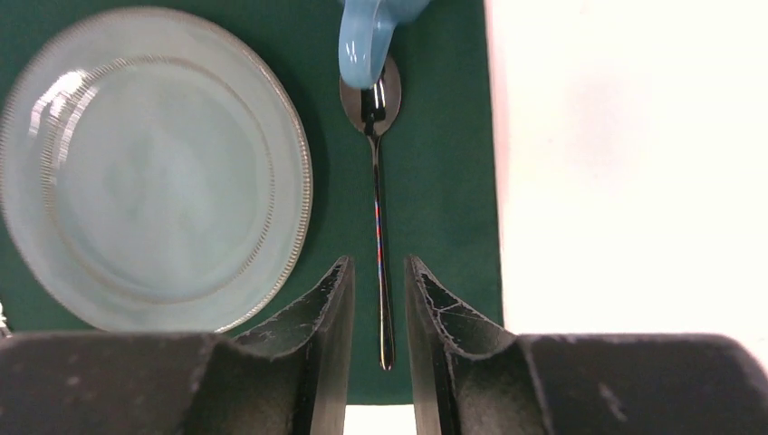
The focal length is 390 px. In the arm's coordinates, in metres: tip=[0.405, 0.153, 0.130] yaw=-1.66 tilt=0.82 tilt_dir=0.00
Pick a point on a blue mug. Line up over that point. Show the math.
Blue mug: pixel (369, 54)
Spot straight below the gripper: (395, 231)
Gap right in the picture ≈ -0.008 m
Gap up in the picture ≈ 0.090 m
Picture right, in the arm's axes = (cos(yaw), sin(yaw)) = (cos(-1.66), sin(-1.66)) = (-0.089, -0.996)
Picture up, in the arm's axes = (-sin(yaw), cos(yaw)) = (0.996, -0.089)
Move = gap right · picture right + gap up · picture up = -0.008 · (-0.089, -0.996) + 0.090 · (0.996, -0.089) = (0.090, 0.000) m
Goal = tip + move = (0.405, 0.153) + (0.090, 0.000) = (0.495, 0.153) m
Distance to move = √(0.090² + 0.000²) = 0.090 m
Lined up to begin with (within 0.02 m)? 0.090 ≥ 0.02, so no
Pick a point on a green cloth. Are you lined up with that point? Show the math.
Green cloth: pixel (438, 140)
Spot straight below the gripper: (395, 231)
Gap right in the picture ≈ 0.028 m
Gap up in the picture ≈ 0.060 m
Picture right, in the arm's axes = (cos(yaw), sin(yaw)) = (cos(-1.66), sin(-1.66)) = (-0.089, -0.996)
Picture up, in the arm's axes = (-sin(yaw), cos(yaw)) = (0.996, -0.089)
Move = gap right · picture right + gap up · picture up = 0.028 · (-0.089, -0.996) + 0.060 · (0.996, -0.089) = (0.057, -0.033) m
Goal = tip + move = (0.405, 0.153) + (0.057, -0.033) = (0.462, 0.120) m
Distance to move = √(0.057² + (-0.033)²) = 0.066 m
Lined up (within 0.02 m)? 0.066 ≥ 0.02, so no
